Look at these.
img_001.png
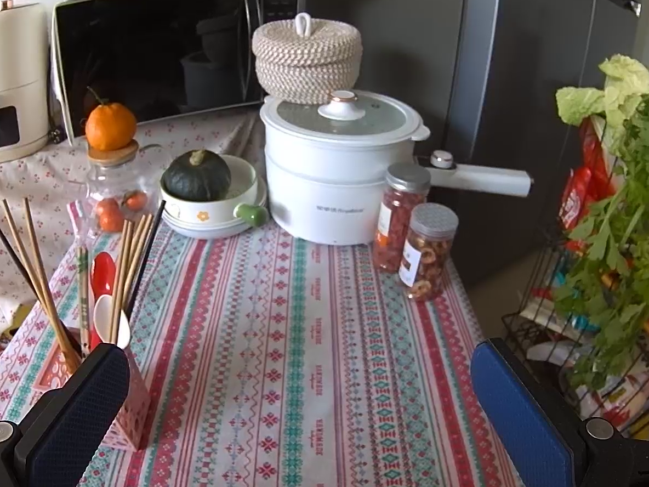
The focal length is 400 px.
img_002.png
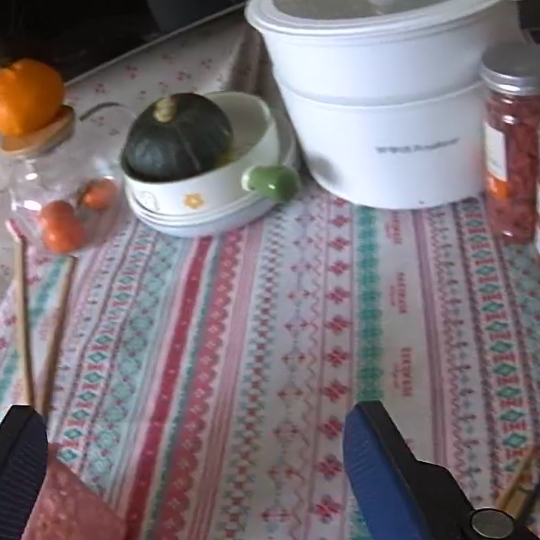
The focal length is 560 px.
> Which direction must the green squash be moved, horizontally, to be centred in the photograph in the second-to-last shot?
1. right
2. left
1. right
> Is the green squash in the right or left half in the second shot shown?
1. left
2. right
1. left
